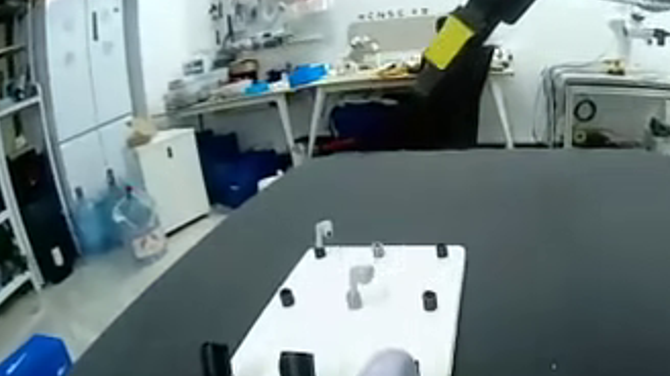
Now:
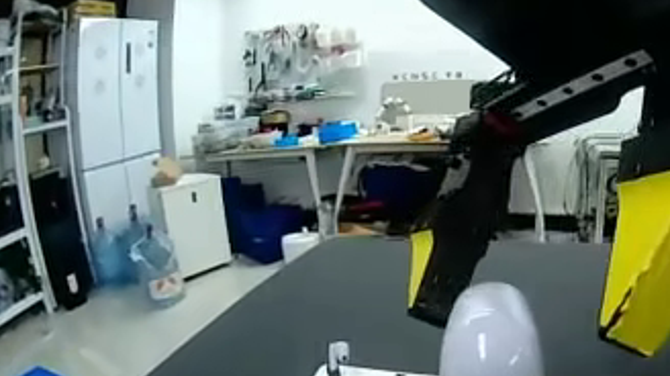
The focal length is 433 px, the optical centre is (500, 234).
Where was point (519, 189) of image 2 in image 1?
[488, 118]
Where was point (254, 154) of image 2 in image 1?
[225, 104]
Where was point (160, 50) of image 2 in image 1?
[126, 14]
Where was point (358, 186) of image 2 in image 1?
[330, 126]
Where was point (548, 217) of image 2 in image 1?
[517, 144]
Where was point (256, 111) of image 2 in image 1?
[225, 62]
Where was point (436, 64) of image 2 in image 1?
[401, 1]
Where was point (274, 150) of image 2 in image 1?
[245, 98]
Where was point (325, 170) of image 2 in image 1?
[297, 113]
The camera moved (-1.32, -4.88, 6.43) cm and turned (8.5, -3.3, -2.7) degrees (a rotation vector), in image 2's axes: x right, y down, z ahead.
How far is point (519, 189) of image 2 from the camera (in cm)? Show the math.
In image 1: (488, 118)
Lens distortion: small
Without the rotation = (488, 118) rotated by (-8.5, 3.3, 2.7) degrees = (517, 185)
Disparity in y = 185 - 189 = -4 px, too small to triangulate
Estimated depth ≈ 305.2 cm
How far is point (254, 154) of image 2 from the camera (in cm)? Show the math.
In image 1: (225, 104)
Lens distortion: too large to triangulate
Estimated depth ≈ 256.0 cm
